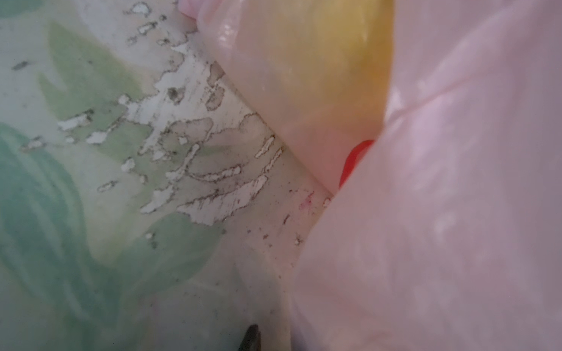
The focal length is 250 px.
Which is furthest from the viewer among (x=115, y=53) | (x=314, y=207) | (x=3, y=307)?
(x=314, y=207)

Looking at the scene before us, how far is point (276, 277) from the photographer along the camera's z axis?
10.3 cm

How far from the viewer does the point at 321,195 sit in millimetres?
118

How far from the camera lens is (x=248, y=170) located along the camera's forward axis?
0.10 m

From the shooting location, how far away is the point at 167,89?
0.09m

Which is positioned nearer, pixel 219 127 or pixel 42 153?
pixel 42 153

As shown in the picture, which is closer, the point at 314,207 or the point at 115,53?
the point at 115,53

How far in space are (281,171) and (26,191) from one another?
0.08 m

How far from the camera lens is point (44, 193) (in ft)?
0.25

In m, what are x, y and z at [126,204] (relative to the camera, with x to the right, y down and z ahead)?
(-0.051, 0.009, 0.084)

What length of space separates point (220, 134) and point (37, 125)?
0.06 metres

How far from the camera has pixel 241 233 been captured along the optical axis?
0.325 feet

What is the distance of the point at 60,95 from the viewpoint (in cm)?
8.0

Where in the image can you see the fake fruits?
(337,26)

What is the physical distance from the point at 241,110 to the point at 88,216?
63 mm

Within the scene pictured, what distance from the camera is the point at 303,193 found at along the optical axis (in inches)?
4.47

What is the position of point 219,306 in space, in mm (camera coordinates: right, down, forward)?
(-23, 45, 92)
